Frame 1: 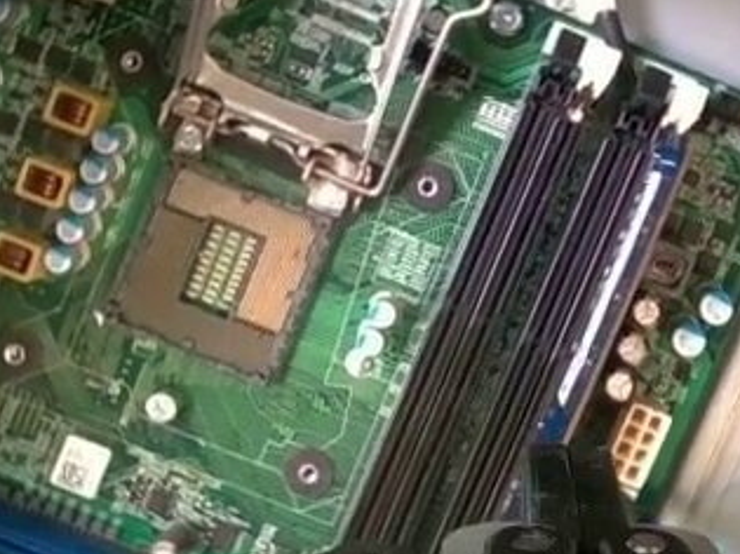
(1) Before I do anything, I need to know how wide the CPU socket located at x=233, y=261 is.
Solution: approximately 1.6 inches
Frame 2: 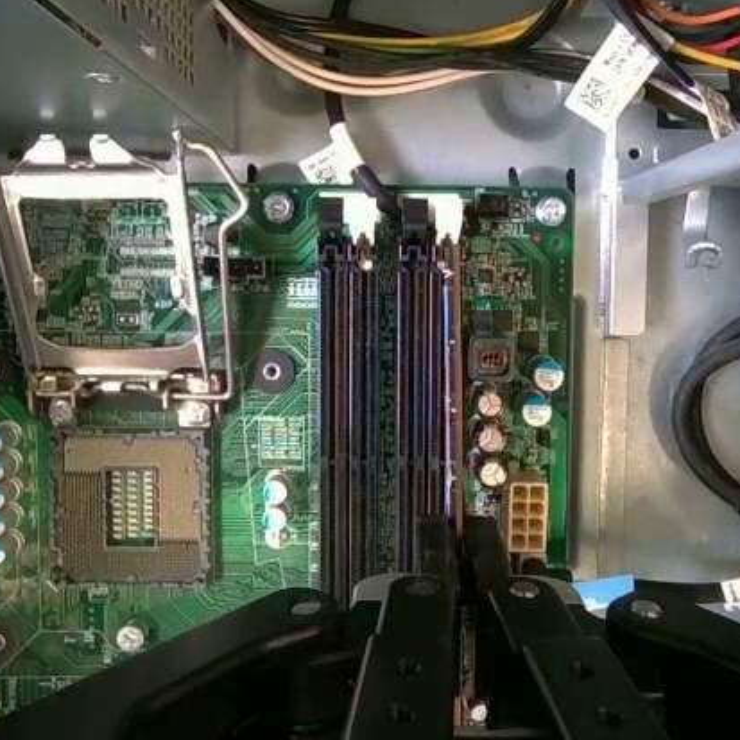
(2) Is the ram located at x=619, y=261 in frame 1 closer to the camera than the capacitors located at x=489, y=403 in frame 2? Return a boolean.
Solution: false
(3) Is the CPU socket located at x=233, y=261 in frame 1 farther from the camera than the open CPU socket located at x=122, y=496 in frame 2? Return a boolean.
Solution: true
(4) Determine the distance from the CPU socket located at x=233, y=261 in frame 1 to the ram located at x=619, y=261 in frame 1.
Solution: approximately 3.5 inches
